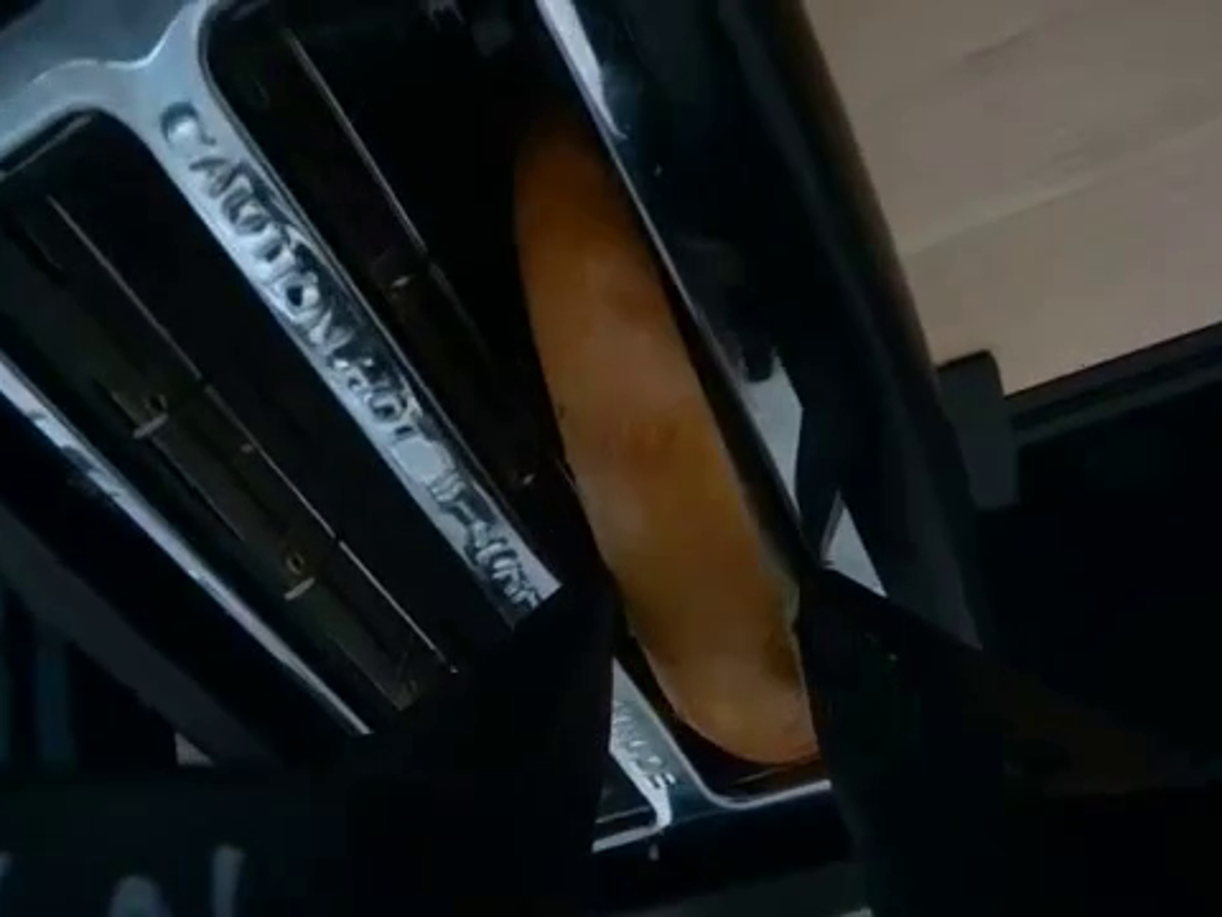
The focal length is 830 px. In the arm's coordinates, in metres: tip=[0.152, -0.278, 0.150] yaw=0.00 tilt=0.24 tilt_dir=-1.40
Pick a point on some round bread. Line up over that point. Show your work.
Round bread: pixel (650, 485)
Where the gripper would land: (718, 610)
Error right in the picture ~ -0.009 m
Error up in the picture ~ 0.019 m
Picture right, in the arm's axes = (cos(yaw), sin(yaw)) = (cos(0.00), sin(0.00)) = (1.000, 0.000)
Picture up, in the arm's axes = (-sin(yaw), cos(yaw)) = (0.000, 1.000)
Move = error right * picture right + error up * picture up = -0.009 * (1.000, 0.000) + 0.019 * (0.000, 1.000) = (-0.009, 0.019) m
Target = tip + move = (0.152, -0.278) + (-0.009, 0.019) = (0.143, -0.259) m
Length of the move = sqrt((-0.009)**2 + 0.019**2) = 0.021 m
Lined up before the move (within 0.02 m)? 0.021 >= 0.02, so no
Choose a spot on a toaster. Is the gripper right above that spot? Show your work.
Toaster: pixel (204, 332)
Where the gripper would land: (718, 610)
Error right in the picture ~ -0.065 m
Error up in the picture ~ 0.034 m
Picture right, in the arm's axes = (cos(yaw), sin(yaw)) = (cos(0.00), sin(0.00)) = (1.000, 0.000)
Picture up, in the arm's axes = (-sin(yaw), cos(yaw)) = (0.000, 1.000)
Move = error right * picture right + error up * picture up = -0.065 * (1.000, 0.000) + 0.034 * (0.000, 1.000) = (-0.065, 0.034) m
Target = tip + move = (0.152, -0.278) + (-0.065, 0.034) = (0.087, -0.244) m
Length of the move = sqrt((-0.065)**2 + 0.034**2) = 0.073 m
Lined up (within 0.02 m)? 0.073 >= 0.02, so no
